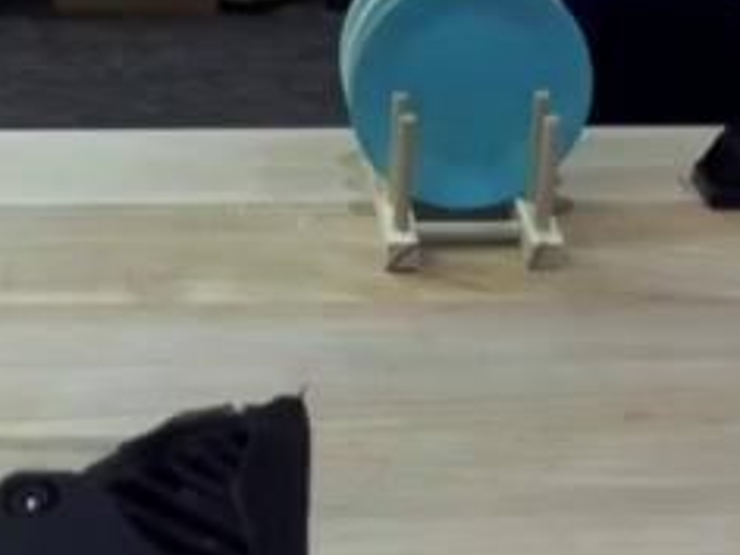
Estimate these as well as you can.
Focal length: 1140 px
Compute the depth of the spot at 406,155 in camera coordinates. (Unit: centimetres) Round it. That's 54 centimetres.
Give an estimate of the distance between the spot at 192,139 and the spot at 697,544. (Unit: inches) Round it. About 15 inches apart.
